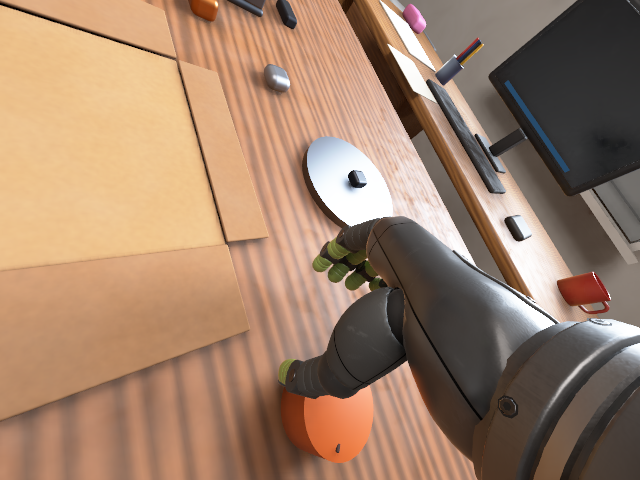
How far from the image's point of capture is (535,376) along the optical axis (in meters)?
0.052

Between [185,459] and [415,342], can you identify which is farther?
[185,459]

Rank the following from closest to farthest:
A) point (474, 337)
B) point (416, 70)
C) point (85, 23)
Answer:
point (474, 337) < point (85, 23) < point (416, 70)

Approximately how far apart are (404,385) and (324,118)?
0.393 metres

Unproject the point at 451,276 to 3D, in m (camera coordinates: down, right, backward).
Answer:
(0.012, 0.044, -0.084)

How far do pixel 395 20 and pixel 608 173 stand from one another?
103.0 centimetres

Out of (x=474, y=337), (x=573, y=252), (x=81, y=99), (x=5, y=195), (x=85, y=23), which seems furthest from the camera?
(x=573, y=252)

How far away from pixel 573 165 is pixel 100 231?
4.396 feet

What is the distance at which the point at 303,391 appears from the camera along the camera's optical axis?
130 mm

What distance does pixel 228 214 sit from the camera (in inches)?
9.04

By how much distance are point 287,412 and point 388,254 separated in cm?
15.4

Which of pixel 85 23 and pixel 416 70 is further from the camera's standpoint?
pixel 416 70

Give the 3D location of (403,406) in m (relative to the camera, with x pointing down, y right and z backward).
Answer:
(0.176, 0.088, -0.265)

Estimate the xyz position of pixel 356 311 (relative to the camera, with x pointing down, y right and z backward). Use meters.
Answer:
(0.029, 0.015, -0.101)

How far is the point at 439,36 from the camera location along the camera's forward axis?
231.1cm

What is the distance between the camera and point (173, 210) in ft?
0.675

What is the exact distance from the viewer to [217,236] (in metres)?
0.218

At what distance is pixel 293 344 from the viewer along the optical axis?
8.79 inches

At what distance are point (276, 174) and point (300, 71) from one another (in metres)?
0.247

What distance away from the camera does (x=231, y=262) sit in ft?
0.699

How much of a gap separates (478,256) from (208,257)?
8.409 feet

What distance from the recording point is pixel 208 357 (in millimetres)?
182

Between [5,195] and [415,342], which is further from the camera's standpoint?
[5,195]
